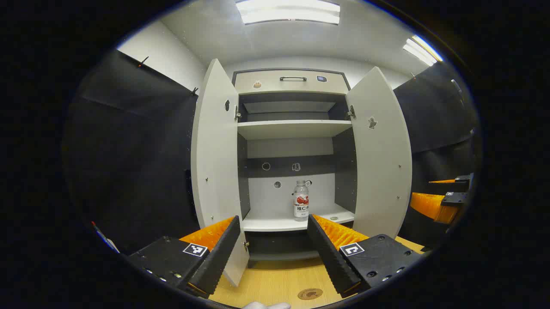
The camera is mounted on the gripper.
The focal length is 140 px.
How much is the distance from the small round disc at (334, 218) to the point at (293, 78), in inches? About 27.4 inches
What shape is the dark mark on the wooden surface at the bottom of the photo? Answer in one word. Oval
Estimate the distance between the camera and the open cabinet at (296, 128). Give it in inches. About 21.8 inches
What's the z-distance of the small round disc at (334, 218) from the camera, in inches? About 19.1 inches
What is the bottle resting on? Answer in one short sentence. The bottle is on a white shelf inside the cabinet.
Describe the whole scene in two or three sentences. A wide fisheye view shows a pale cabinet with its two doors swung open and shelves inside, one of them holding a clear bottle with a red and white label. Two black and orange gripper fingers reach in from the bottom of the view. Dark coverings hang on both sides, and bright lights shine on the ceiling.
